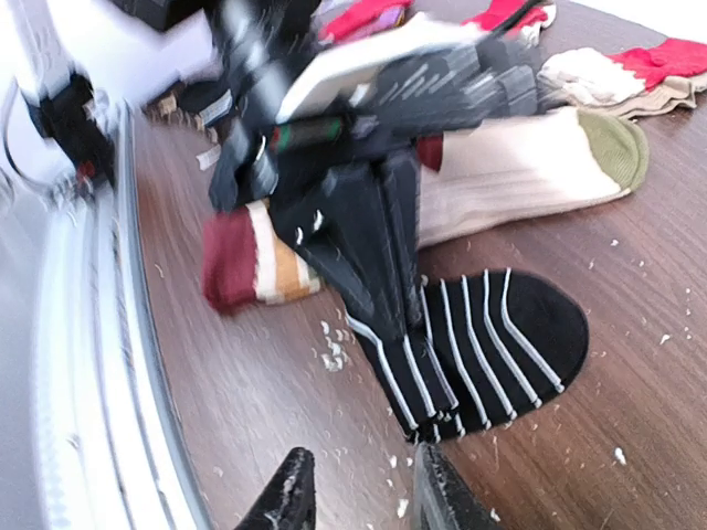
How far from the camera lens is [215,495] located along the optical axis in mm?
158

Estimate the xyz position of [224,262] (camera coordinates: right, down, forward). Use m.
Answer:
(-0.086, 0.000, 0.230)

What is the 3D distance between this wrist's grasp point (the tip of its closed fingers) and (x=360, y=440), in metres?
0.077

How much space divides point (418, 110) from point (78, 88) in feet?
1.500

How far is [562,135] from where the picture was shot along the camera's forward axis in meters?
0.225

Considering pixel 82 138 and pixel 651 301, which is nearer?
pixel 651 301

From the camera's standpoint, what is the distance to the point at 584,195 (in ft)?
0.670

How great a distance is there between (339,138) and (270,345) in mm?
123

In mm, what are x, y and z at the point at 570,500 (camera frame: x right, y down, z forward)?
(93, 104, 123)

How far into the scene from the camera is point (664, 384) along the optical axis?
5.43 inches

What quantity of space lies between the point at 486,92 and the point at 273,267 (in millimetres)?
174

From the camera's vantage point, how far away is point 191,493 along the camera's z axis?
160mm

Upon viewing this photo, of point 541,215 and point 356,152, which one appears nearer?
point 356,152

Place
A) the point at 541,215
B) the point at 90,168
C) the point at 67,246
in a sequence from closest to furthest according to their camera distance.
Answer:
the point at 541,215 < the point at 67,246 < the point at 90,168

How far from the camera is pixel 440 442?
15.5cm

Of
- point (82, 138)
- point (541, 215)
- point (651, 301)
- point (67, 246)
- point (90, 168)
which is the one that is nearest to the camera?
point (651, 301)

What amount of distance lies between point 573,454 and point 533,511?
0.104 feet

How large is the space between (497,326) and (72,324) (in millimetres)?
320

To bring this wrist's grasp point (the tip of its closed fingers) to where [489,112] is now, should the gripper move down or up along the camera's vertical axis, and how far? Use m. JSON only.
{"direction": "up", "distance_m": 0.090}

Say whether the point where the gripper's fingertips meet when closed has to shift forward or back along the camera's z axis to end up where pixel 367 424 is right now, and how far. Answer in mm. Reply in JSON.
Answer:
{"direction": "forward", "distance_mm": 76}

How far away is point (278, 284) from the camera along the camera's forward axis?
0.218 meters

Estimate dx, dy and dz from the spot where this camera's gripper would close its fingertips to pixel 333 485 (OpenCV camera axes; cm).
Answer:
(-1.4, 4.9, 6.1)

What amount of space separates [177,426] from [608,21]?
682 mm

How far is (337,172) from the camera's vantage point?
13.7 centimetres

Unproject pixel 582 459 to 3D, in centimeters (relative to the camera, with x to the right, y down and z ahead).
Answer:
(10.1, 8.9, 13.2)

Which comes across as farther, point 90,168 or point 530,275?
point 90,168

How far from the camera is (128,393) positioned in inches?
8.00
